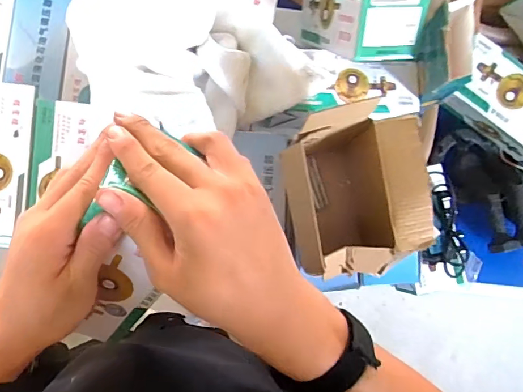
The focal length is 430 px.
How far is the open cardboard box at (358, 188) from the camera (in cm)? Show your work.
Edges: (364, 99), (364, 274)
True size: about 19.2 cm
Size in pixels = 274 - 99 = 175 px
Distance from the camera = focal length * true size / size in pixels = 430 * 19.2 / 175 = 47.2 cm
